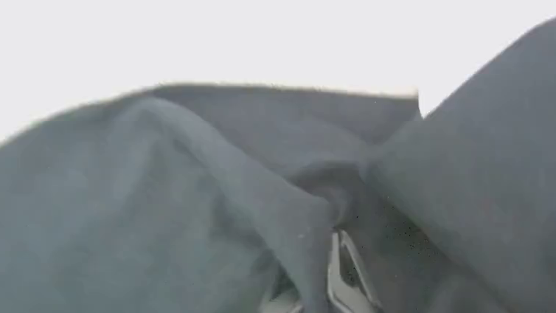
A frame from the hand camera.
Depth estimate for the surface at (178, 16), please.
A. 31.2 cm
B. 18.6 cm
B.
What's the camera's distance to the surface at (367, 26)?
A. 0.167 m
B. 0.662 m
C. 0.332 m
A.
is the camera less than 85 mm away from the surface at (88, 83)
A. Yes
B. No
B.
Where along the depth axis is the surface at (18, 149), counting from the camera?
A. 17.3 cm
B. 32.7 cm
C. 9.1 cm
A.
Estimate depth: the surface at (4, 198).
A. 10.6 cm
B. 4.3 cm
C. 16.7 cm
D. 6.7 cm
C.
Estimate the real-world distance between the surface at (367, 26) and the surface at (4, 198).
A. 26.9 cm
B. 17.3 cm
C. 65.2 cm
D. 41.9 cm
B.
